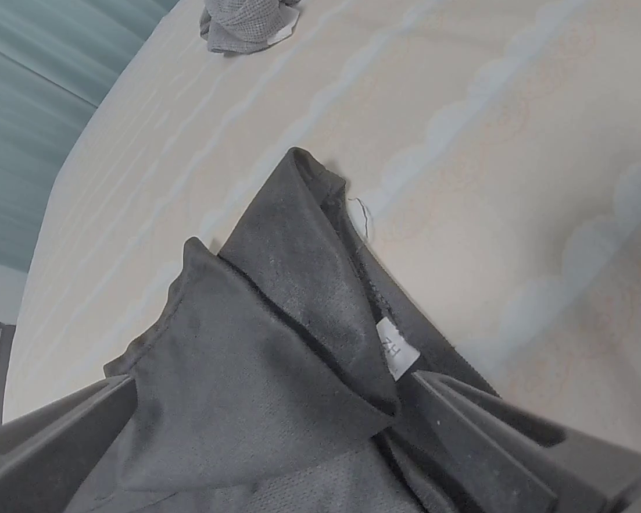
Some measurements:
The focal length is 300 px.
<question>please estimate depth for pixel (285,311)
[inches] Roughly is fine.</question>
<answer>approximately 5in</answer>
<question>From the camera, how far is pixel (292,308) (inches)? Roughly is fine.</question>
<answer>approximately 5in</answer>
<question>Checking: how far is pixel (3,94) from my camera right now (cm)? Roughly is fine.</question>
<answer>approximately 81cm</answer>
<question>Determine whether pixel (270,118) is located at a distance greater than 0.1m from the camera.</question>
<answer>yes</answer>
